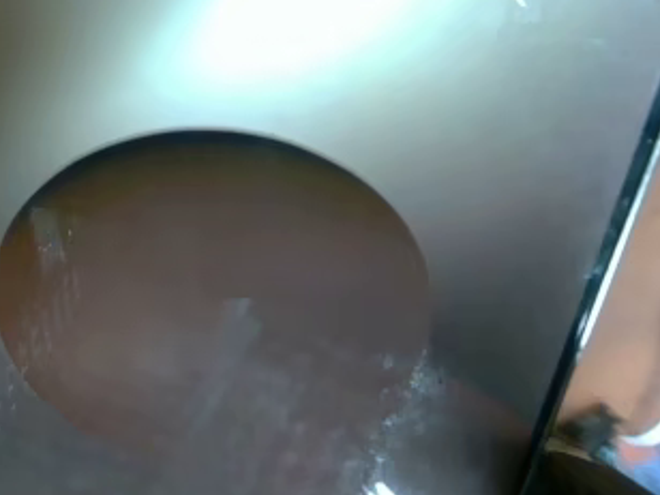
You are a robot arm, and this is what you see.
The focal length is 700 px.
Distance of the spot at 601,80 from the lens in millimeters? 62 mm
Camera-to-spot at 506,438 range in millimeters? 84 mm
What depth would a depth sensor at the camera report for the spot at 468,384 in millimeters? 80 mm
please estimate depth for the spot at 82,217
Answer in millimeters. 68 mm
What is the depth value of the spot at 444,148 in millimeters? 66 mm
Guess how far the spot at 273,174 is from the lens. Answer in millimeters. 67 mm
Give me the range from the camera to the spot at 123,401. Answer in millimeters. 78 mm
